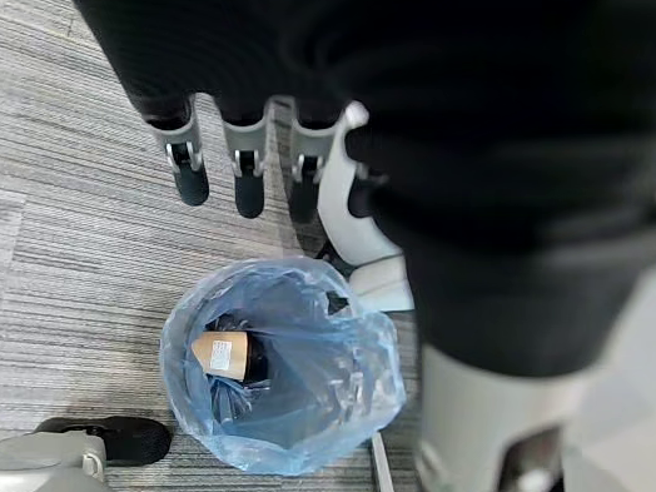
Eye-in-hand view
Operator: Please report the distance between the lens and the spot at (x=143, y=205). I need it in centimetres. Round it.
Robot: The depth of the spot at (x=143, y=205) is 67cm.
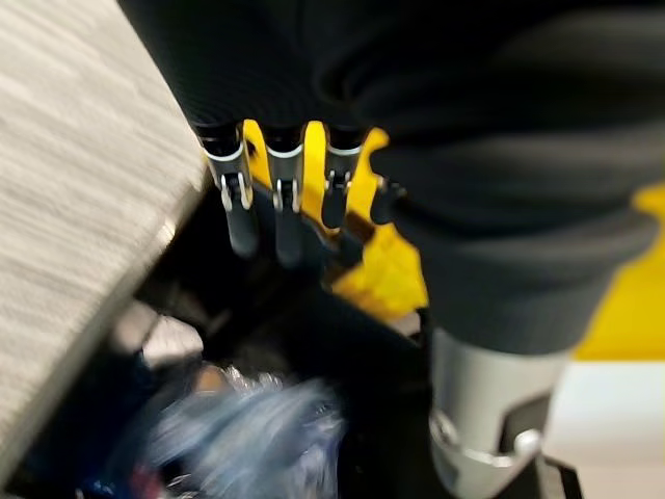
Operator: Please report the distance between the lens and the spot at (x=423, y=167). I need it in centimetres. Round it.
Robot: The depth of the spot at (x=423, y=167) is 6cm.
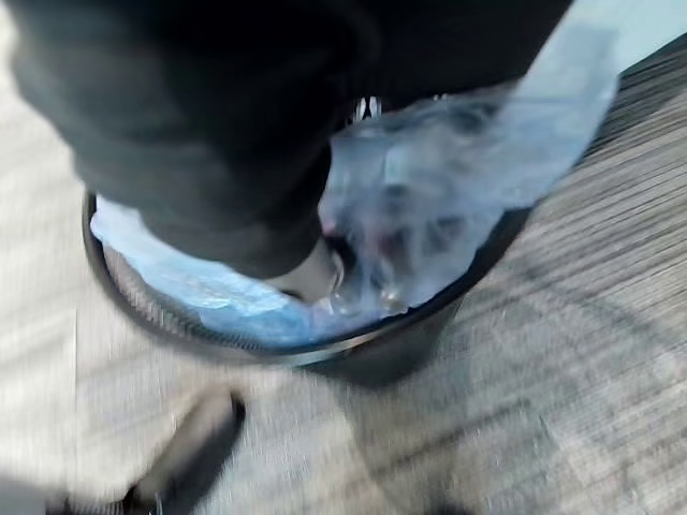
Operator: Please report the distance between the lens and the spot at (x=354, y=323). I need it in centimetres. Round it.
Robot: The depth of the spot at (x=354, y=323) is 15cm.
